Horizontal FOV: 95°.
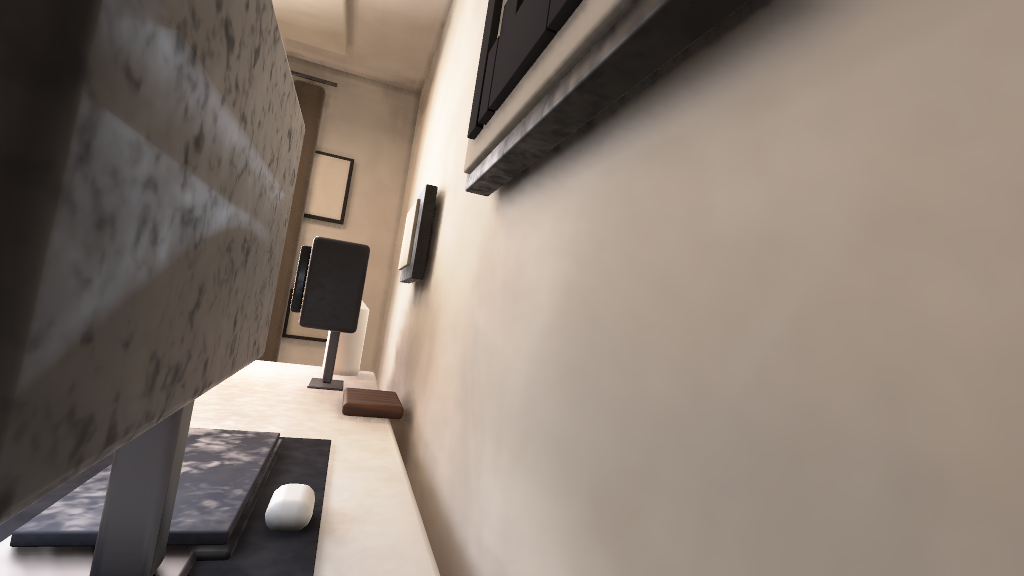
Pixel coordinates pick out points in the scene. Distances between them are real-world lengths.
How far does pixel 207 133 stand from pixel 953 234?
0.544 meters

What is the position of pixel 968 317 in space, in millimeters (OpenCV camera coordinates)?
(207, 13, 214)

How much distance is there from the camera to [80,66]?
0.790 ft

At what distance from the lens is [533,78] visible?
2.033 ft

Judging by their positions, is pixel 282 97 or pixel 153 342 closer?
pixel 153 342

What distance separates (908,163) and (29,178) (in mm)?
440

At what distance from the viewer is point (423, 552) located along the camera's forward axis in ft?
2.458

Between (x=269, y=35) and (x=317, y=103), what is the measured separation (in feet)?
10.320

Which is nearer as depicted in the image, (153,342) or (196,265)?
(153,342)

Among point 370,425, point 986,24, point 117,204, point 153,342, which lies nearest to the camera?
point 986,24

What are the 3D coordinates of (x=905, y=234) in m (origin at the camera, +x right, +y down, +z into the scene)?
(0.204, -0.028, 0.245)

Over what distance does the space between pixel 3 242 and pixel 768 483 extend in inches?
16.92

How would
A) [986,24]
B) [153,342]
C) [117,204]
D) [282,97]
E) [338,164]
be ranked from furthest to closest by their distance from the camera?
[338,164] > [282,97] > [153,342] > [117,204] > [986,24]

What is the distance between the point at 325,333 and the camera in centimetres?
343.0

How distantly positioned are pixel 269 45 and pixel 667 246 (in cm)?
54.7

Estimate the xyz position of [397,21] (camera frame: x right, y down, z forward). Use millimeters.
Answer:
(-689, -1603, 2839)

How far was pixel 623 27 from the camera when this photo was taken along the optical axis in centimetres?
43.1

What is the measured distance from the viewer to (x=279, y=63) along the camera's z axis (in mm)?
666

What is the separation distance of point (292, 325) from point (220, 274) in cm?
307.5

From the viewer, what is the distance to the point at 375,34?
9.878 feet

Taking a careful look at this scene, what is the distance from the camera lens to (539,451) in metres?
0.618

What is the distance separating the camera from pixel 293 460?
3.471 ft

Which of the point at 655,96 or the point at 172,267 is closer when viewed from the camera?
the point at 172,267
